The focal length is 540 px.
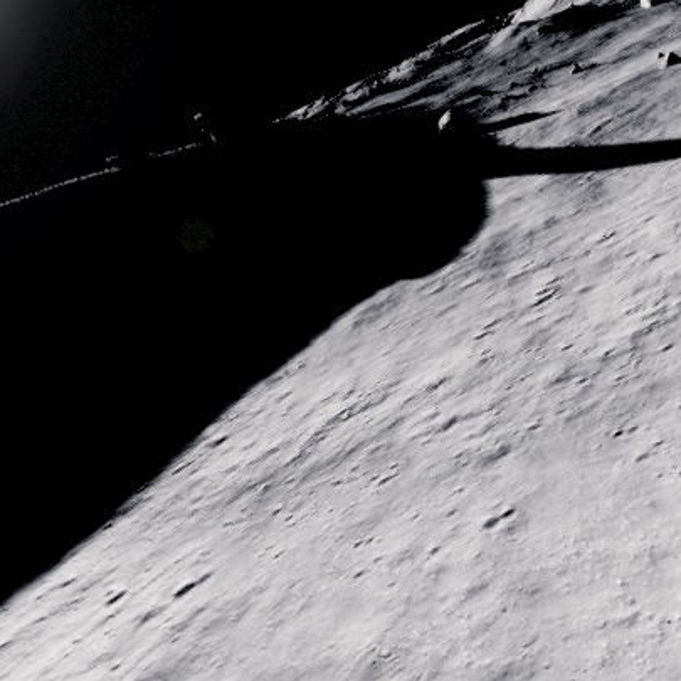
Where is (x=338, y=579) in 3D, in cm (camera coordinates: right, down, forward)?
(-10, 587, 1357)

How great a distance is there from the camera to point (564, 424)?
15215 millimetres

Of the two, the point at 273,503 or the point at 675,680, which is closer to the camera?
the point at 675,680

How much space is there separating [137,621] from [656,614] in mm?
13762

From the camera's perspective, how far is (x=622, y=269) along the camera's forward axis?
23.4 meters

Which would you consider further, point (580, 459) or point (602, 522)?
point (580, 459)

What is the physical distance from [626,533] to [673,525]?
81 cm

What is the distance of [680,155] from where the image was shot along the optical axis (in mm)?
33515

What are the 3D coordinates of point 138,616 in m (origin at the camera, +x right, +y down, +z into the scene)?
(-6.26, 8.47, 16.39)

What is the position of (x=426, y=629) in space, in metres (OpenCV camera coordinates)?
(1.64, 5.72, 11.11)

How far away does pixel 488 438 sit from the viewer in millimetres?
16167

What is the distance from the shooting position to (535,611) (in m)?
10.4

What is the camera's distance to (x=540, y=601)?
417 inches

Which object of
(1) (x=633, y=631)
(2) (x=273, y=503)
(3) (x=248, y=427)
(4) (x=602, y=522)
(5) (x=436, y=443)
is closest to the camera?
(1) (x=633, y=631)

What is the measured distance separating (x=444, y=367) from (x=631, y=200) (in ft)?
56.9

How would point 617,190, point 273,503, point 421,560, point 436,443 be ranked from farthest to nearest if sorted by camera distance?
point 617,190, point 273,503, point 436,443, point 421,560

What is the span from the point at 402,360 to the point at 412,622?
13.8m

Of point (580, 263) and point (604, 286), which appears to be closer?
point (604, 286)

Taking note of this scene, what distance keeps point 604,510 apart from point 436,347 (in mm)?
12549

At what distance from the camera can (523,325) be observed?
877 inches

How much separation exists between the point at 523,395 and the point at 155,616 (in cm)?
1303

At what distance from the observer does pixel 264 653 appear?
40.8ft

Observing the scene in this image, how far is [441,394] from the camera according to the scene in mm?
19975
